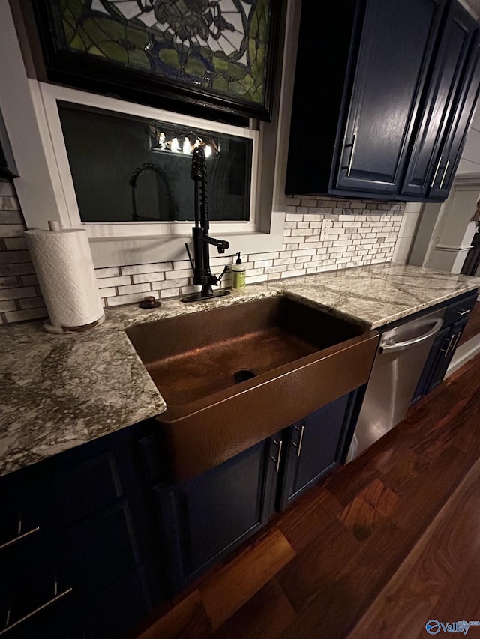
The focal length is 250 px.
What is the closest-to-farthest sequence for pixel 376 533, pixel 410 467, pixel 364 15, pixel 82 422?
pixel 82 422 < pixel 364 15 < pixel 376 533 < pixel 410 467

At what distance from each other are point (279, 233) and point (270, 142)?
0.44 m

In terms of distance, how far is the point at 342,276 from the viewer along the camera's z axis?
1.71 metres

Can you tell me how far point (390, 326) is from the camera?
1124mm

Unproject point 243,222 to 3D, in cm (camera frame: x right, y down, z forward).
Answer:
(2, -54, 141)

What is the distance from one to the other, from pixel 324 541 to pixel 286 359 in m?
0.84

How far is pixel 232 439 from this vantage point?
0.71 m

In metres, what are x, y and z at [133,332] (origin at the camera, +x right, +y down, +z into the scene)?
(-0.41, 0.05, 0.98)

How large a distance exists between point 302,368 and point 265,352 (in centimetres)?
44

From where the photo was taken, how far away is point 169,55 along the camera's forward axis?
0.88 meters

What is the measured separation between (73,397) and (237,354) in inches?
27.9

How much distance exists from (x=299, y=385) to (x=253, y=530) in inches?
28.9

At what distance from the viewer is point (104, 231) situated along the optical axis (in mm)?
1067

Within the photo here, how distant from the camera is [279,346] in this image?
1281 mm

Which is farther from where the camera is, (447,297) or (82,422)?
(447,297)

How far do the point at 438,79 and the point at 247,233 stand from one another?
1.25 meters

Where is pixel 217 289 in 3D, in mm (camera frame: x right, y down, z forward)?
(-116, -158, 1334)

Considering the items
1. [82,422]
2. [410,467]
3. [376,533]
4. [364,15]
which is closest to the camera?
[82,422]

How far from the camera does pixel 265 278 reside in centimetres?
150

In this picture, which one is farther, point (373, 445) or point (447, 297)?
point (373, 445)

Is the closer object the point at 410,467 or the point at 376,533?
the point at 376,533

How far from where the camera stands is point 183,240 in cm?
114

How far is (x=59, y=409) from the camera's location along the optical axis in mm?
558
